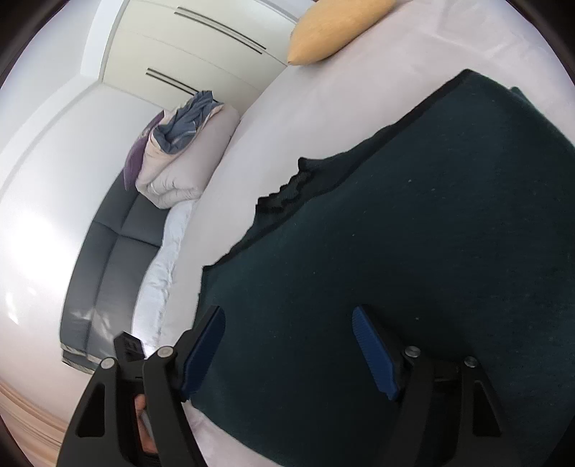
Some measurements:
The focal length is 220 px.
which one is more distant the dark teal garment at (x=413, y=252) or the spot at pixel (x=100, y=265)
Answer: the spot at pixel (x=100, y=265)
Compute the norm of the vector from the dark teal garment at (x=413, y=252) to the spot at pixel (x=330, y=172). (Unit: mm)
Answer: approximately 119 millimetres
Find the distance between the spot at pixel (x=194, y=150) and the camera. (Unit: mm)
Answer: approximately 938 millimetres
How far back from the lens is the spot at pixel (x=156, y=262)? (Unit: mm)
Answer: approximately 1008 millimetres
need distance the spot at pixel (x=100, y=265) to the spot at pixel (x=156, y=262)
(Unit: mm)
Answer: approximately 488 millimetres
